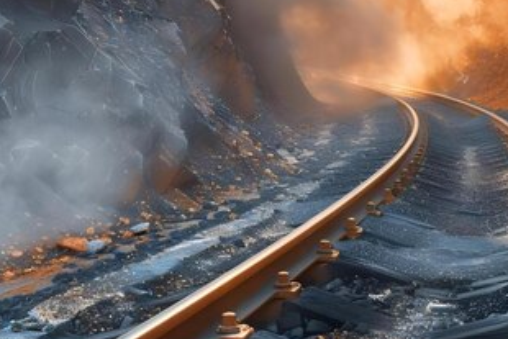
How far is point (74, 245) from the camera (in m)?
5.746
